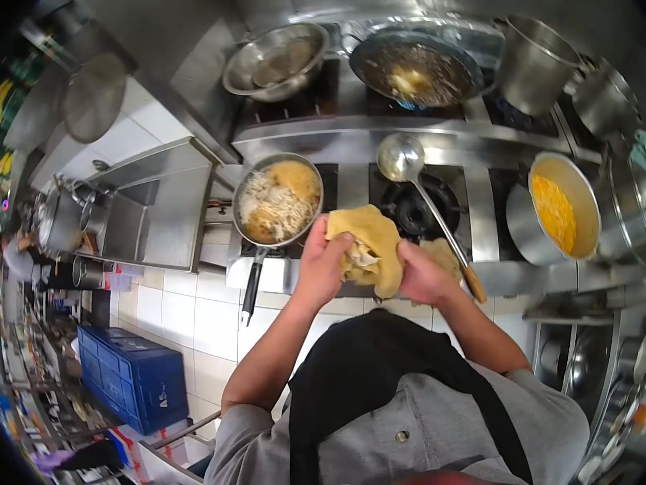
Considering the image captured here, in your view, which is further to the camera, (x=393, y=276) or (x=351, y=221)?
(x=393, y=276)

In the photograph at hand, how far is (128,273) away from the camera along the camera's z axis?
1865mm

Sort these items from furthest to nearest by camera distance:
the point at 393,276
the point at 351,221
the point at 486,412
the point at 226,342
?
1. the point at 226,342
2. the point at 393,276
3. the point at 351,221
4. the point at 486,412

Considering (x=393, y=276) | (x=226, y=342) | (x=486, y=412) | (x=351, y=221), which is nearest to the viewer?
(x=486, y=412)

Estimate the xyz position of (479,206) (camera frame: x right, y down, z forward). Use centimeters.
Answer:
(46.8, -10.8, 63.1)

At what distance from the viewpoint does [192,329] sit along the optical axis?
64.31 inches

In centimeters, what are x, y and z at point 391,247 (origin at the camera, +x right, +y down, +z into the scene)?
(9.7, 0.7, 34.4)

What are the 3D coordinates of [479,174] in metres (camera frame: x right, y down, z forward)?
(0.488, -0.212, 0.645)

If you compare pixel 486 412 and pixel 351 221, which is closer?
pixel 486 412

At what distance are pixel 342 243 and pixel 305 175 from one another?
422 millimetres

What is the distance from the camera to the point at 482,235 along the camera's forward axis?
61.9cm

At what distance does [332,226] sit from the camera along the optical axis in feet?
1.119

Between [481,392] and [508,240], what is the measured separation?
1.877 feet

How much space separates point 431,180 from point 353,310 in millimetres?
898

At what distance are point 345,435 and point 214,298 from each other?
1.649 metres

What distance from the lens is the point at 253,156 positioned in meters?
0.840

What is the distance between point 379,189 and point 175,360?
70.86 inches

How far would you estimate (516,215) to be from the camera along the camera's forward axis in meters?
0.539

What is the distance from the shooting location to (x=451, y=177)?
2.197 ft

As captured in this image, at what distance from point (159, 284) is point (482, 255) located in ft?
7.360

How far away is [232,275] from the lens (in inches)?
30.52

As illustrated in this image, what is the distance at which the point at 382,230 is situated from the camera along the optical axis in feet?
1.111
